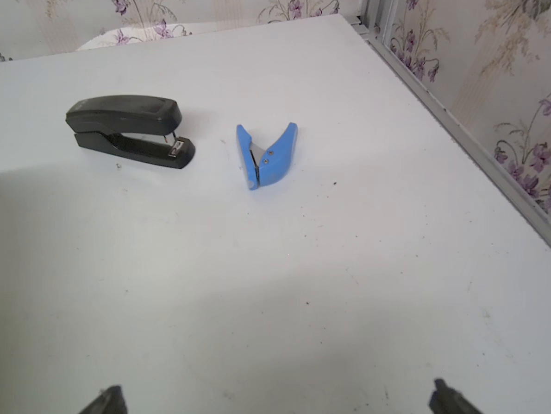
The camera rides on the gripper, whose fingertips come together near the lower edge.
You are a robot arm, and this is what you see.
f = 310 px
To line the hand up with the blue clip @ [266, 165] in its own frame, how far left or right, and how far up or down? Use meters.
The in-plane displacement from the gripper axis to the blue clip @ [266, 165] amounts to 0.01 meters to the left and 0.02 meters up.
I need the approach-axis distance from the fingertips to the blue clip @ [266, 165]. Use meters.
Around 0.17 meters to go.
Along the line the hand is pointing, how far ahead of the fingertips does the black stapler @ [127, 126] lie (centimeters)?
19 centimeters along the approach axis.
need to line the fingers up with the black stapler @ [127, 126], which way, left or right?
I'd say left.
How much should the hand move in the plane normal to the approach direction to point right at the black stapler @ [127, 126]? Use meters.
It's 0.12 meters to the left and 0.04 meters up in the gripper's frame.
